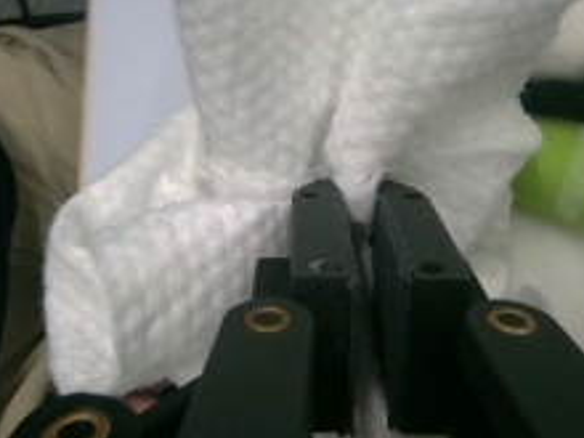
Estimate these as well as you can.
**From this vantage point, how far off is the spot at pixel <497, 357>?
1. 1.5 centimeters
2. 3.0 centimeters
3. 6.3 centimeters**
3. 6.3 centimeters

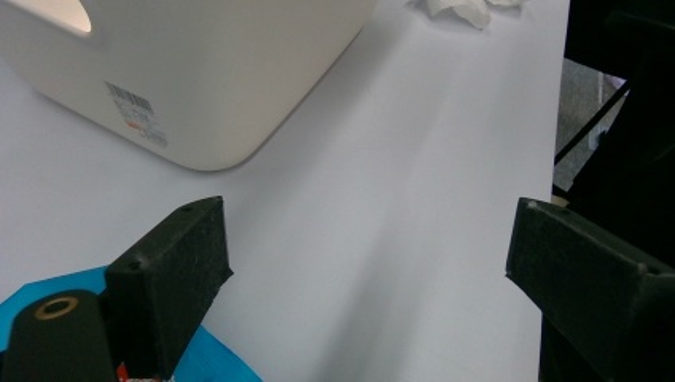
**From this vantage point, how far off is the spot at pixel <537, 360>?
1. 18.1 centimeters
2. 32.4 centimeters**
1. 18.1 centimeters

